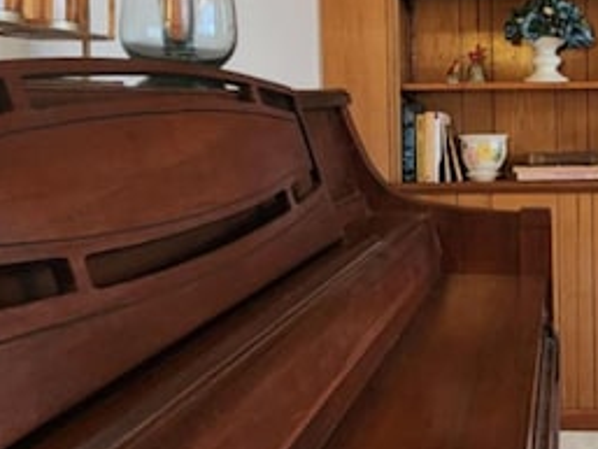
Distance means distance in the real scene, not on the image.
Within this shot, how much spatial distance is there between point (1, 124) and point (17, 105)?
36mm

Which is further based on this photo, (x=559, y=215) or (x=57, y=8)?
(x=559, y=215)

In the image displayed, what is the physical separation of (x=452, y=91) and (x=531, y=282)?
1.39 metres

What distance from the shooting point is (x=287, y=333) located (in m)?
0.74

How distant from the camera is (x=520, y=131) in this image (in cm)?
268

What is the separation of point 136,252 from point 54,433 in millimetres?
220

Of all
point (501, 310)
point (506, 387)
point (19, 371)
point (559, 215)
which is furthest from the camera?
point (559, 215)

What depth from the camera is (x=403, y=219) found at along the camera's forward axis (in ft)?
4.52

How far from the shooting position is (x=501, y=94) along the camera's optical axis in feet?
8.80

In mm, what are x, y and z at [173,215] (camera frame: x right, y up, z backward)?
(-108, 11, -788)

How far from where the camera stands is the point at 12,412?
55cm

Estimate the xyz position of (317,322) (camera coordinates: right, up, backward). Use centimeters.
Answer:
(2, -9, -80)

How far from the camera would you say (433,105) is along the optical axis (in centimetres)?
277

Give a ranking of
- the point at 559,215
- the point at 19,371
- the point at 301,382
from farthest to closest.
the point at 559,215 → the point at 301,382 → the point at 19,371

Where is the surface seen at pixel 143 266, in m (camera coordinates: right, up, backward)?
(-0.13, -0.03, -0.77)

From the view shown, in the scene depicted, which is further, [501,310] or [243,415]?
[501,310]

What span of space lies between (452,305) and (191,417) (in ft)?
2.43

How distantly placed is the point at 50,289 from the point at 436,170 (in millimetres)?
2013

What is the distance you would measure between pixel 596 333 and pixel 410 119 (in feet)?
2.89

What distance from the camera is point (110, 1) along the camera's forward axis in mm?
1247

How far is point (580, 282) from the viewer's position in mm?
2428

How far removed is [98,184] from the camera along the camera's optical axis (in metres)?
0.70
